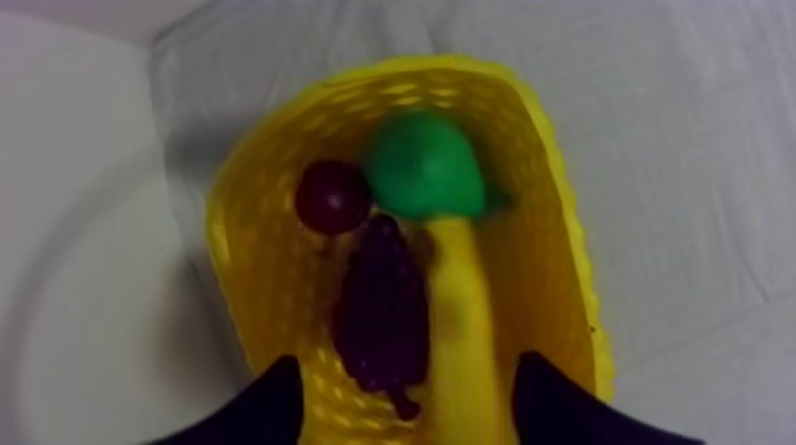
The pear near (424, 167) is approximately 6.7 centimeters in width.
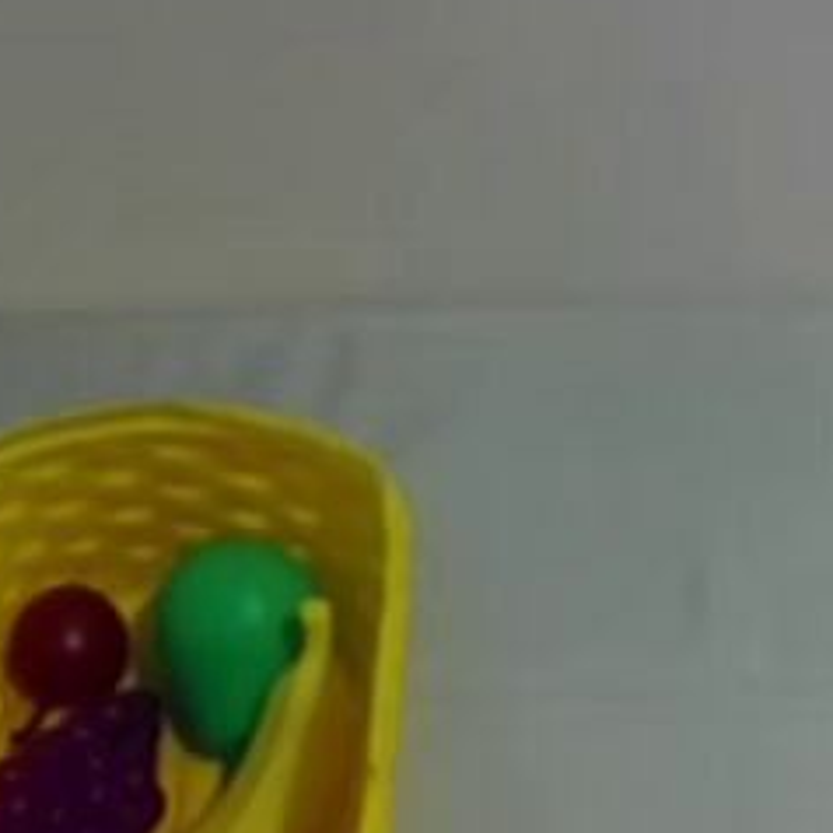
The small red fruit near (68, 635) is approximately 4.8 centimeters in width.
